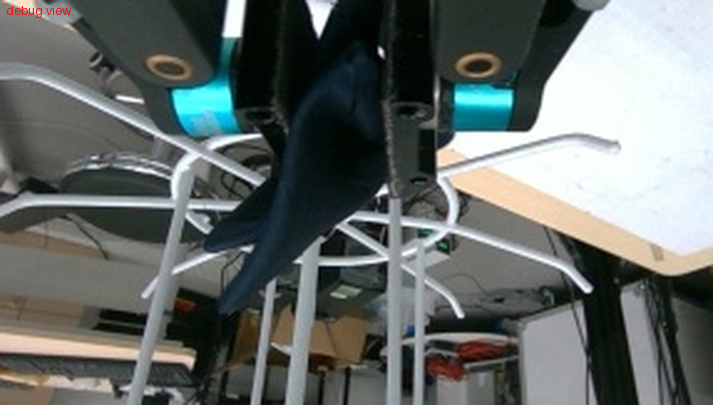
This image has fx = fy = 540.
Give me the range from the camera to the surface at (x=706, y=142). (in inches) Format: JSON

{"answer_in": 18.1}

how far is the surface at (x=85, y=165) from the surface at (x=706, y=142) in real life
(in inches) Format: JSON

{"answer_in": 39.9}

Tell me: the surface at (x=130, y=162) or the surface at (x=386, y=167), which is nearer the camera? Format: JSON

{"answer": "surface at (x=386, y=167)"}

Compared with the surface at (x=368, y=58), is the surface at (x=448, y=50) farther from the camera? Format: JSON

{"answer": false}

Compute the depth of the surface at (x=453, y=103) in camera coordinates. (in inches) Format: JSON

{"answer_in": 3.2}

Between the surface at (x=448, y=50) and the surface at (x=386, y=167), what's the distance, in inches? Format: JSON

{"answer_in": 1.9}

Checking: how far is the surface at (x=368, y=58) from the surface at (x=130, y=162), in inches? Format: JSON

{"answer_in": 41.2}

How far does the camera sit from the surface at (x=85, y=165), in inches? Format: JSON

{"answer_in": 41.5}

